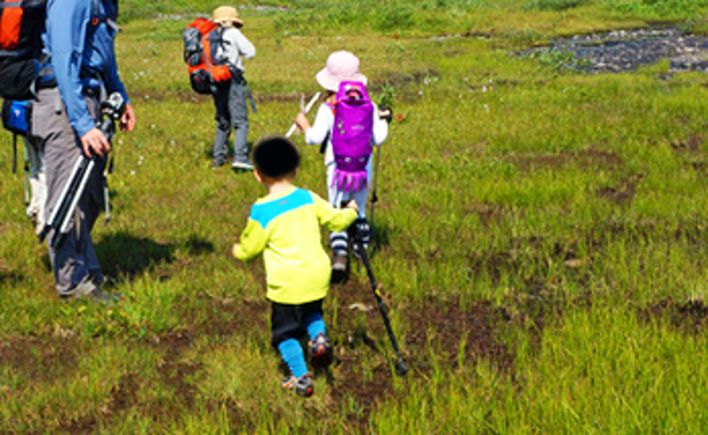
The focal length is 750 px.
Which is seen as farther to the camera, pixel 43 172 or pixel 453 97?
pixel 453 97

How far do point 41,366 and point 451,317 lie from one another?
3.41m

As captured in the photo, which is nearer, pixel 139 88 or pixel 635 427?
pixel 635 427

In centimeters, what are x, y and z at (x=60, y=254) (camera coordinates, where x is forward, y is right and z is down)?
(666, -267, 33)

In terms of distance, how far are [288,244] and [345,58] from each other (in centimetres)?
303

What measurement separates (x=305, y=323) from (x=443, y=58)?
901 inches

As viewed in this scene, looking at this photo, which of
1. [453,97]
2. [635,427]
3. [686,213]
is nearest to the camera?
[635,427]

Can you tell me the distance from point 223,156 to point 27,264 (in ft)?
16.1

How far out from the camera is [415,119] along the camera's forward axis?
15.8 metres

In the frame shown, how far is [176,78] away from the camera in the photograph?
2270cm

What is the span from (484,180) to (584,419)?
6513 mm

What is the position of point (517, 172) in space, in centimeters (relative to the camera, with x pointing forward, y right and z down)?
(1135, 240, -69)

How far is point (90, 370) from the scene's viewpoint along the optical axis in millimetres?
5507

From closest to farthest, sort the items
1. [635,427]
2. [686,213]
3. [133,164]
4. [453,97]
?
[635,427]
[686,213]
[133,164]
[453,97]

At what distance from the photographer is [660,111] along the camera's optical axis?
16.2 meters

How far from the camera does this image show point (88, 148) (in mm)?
6047

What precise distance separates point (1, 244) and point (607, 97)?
14.4 metres

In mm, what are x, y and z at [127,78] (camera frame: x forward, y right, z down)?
(22539, -7060, -4315)

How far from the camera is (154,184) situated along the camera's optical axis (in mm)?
10986

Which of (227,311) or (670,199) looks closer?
(227,311)

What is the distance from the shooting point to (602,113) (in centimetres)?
1615

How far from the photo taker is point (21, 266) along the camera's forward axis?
7.77 metres

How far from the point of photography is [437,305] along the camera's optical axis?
6.99 metres
